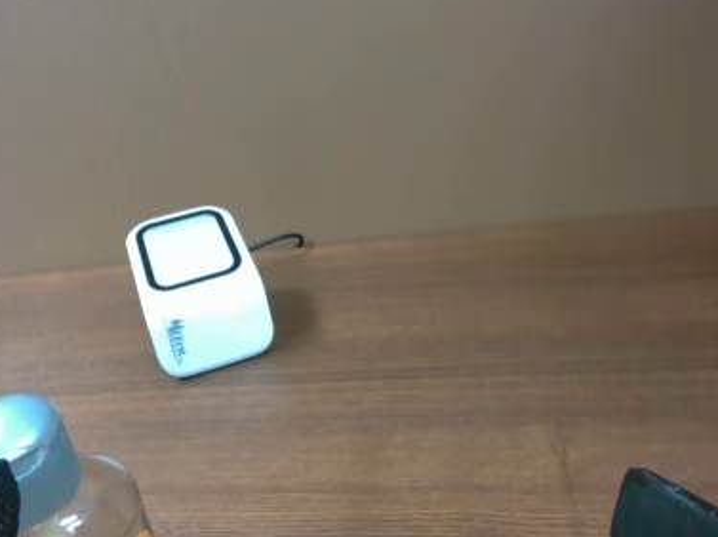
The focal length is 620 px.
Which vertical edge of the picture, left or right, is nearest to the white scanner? Left
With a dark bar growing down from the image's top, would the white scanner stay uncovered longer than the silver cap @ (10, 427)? No
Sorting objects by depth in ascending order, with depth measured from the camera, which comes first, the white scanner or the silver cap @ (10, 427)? The silver cap
